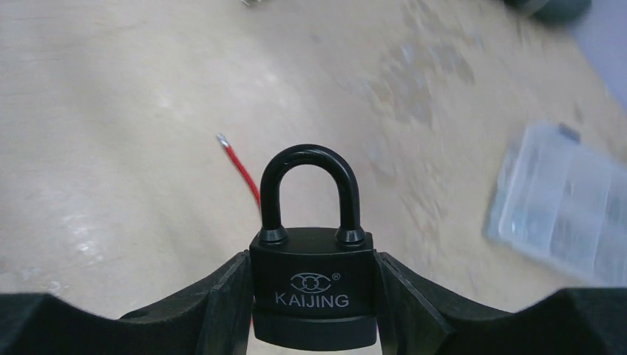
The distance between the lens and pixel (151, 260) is 27.4 centimeters.
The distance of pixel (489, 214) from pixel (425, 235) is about 8.1 centimeters.
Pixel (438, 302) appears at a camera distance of 7.8 centimeters.
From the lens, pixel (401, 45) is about 37.5 centimeters away.
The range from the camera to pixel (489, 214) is 34.7 centimeters.
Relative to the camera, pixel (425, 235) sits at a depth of 32.8 centimeters.
